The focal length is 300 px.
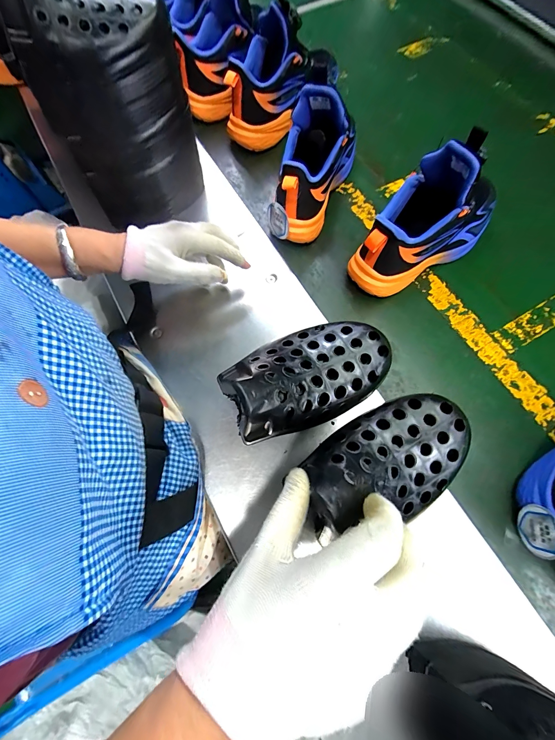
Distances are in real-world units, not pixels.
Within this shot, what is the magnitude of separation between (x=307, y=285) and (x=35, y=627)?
42.7 centimetres

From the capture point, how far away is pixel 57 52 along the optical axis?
29.5 cm

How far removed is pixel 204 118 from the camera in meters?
0.580

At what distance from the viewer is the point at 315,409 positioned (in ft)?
0.769

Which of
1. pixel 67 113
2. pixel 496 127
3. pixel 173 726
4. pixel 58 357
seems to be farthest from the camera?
pixel 496 127

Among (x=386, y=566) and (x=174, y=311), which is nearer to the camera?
(x=386, y=566)

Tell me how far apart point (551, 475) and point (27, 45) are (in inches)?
26.93

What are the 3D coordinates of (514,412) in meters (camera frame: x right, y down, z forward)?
(0.303, 0.055, 0.389)

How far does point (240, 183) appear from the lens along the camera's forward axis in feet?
1.740

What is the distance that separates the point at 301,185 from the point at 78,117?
266 millimetres

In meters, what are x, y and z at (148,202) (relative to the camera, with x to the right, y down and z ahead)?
(-0.185, -0.240, 0.437)

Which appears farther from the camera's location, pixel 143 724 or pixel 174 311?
pixel 174 311

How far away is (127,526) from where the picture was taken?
237 millimetres

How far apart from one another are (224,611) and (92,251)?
0.339 metres

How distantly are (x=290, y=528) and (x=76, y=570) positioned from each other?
0.114 m

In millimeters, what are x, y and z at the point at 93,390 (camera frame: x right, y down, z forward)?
(-136, 15, 225)

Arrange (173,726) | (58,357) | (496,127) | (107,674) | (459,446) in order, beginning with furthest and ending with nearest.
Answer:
1. (496,127)
2. (107,674)
3. (459,446)
4. (58,357)
5. (173,726)

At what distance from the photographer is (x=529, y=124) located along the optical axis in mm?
567

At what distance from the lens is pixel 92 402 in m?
0.225

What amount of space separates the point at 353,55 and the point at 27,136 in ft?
4.411

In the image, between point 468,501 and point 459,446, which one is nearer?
point 459,446

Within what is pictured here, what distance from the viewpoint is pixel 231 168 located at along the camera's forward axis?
542 millimetres

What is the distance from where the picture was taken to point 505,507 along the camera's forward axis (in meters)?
0.349
